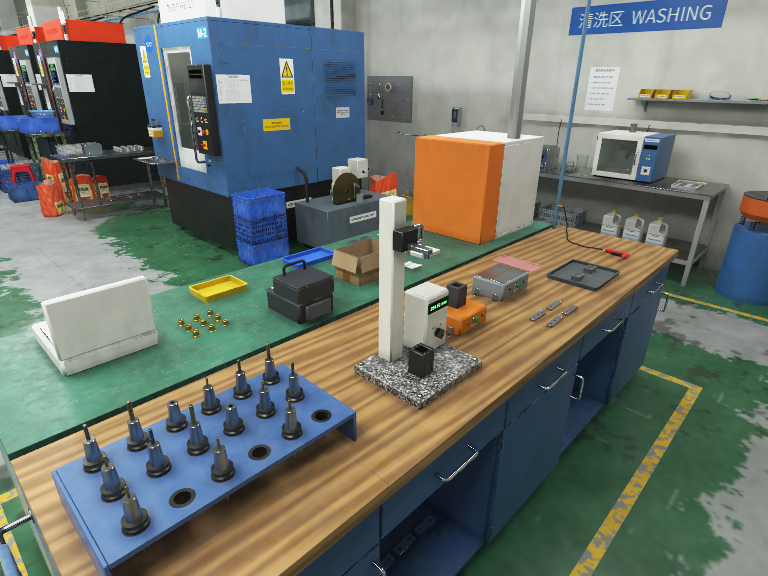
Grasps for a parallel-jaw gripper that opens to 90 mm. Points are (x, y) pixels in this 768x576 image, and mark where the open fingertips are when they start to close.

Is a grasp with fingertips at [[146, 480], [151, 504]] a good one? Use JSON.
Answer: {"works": false, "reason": "misses"}

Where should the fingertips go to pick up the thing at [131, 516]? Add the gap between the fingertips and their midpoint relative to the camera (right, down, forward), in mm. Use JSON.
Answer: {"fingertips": [[111, 512], [147, 488]], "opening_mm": 67, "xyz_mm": [-465, 389, 879]}

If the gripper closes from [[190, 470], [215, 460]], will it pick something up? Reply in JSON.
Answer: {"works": false, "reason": "misses"}

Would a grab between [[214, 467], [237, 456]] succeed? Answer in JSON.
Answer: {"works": false, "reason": "misses"}

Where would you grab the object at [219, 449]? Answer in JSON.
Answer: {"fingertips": [[204, 458], [234, 442]]}

